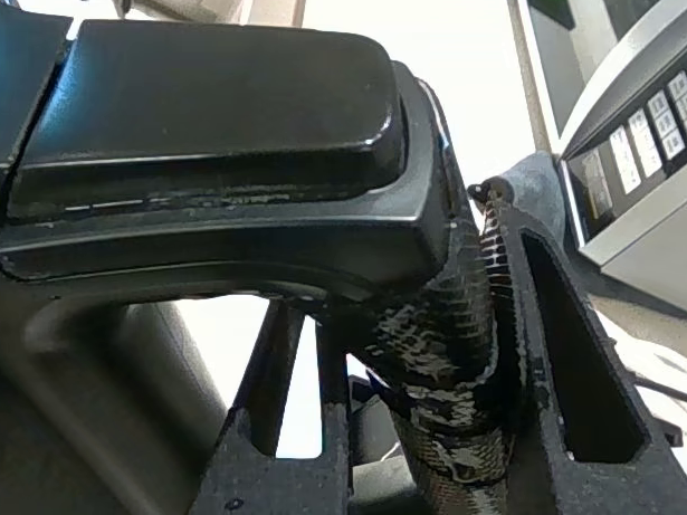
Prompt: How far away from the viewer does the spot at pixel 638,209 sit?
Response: 0.514 meters

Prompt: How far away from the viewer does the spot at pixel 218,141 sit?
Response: 0.079 meters

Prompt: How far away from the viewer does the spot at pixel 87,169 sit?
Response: 0.076 meters

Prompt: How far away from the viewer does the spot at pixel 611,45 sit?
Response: 0.609 meters

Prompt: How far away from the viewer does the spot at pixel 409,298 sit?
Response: 0.087 meters

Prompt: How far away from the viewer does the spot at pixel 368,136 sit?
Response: 0.081 meters

